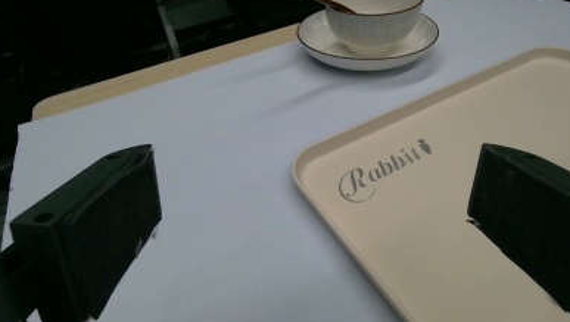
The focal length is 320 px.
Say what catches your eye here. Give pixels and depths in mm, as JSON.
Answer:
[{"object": "lilac table cover", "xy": [223, 199], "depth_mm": 266}]

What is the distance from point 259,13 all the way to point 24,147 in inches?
40.41

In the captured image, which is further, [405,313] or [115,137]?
[115,137]

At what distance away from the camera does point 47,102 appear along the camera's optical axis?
0.457 metres

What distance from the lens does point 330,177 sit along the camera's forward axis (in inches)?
10.63

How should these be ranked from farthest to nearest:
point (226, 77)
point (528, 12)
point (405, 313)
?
point (528, 12), point (226, 77), point (405, 313)

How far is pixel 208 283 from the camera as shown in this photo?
0.214 metres

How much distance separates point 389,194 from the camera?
25.2 centimetres

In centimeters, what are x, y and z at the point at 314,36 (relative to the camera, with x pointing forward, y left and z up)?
(44.4, -4.1, 17.6)

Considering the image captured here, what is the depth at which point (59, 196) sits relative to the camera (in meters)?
0.065

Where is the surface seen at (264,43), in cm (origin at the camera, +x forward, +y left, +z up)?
(52.9, 3.4, 19.6)

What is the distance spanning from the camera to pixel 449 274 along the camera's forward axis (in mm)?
203

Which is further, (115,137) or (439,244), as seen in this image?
(115,137)

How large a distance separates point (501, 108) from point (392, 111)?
11.6cm

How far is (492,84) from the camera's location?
0.350 metres

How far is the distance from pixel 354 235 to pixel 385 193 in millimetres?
48

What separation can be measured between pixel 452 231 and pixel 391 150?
3.54 inches

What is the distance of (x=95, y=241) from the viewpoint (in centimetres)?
6.5
